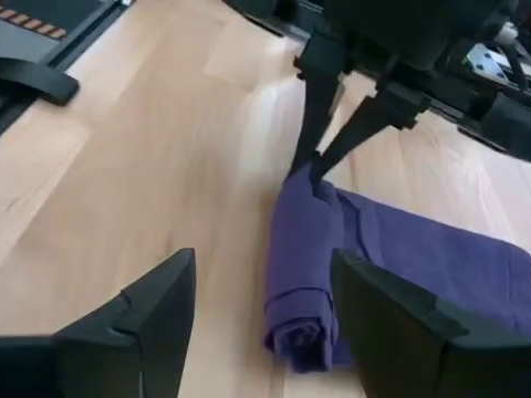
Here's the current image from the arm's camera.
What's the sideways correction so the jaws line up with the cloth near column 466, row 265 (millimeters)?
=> It comes to 155 millimeters right.
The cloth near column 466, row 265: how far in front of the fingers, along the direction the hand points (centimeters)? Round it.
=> 12 centimeters forward.
